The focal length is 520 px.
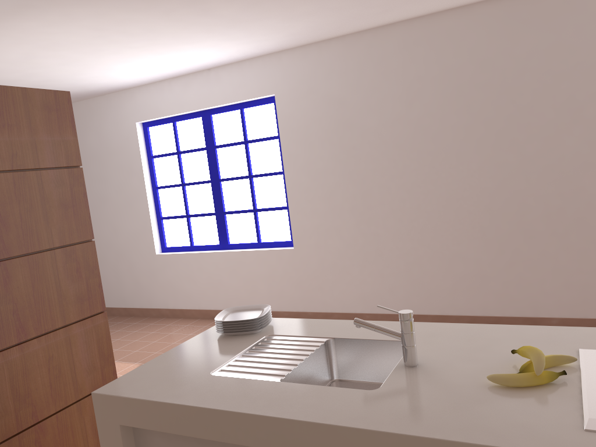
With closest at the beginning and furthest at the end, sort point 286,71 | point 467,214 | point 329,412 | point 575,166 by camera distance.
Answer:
point 329,412, point 575,166, point 467,214, point 286,71

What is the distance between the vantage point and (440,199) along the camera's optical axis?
4159 mm

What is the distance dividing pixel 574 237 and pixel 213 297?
3377 millimetres

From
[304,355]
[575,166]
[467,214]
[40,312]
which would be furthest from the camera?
[467,214]

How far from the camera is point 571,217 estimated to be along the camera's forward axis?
3.75 metres

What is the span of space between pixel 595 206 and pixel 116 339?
436 cm

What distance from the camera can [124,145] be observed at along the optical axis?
562 centimetres

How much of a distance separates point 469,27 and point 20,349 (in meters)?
3.61

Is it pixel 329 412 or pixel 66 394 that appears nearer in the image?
pixel 329 412

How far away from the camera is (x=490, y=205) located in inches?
157

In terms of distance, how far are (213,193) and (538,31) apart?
3.23 meters

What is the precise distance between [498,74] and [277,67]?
1885 millimetres

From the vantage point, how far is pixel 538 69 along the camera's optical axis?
3.70 m

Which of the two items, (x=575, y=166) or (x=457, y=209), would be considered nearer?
(x=575, y=166)

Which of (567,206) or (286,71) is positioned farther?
(286,71)

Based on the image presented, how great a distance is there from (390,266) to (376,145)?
3.41 feet

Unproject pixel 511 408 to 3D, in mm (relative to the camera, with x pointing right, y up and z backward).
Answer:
(527, -456, -1275)

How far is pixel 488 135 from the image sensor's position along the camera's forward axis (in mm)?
3923

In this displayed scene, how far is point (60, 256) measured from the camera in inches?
103

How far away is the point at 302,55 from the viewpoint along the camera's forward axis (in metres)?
4.51

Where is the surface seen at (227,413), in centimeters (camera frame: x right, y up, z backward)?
(-20, -54, -145)

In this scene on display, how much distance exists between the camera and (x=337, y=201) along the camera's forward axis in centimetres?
457

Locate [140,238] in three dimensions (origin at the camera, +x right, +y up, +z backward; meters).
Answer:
(-1.74, -0.17, -5.71)
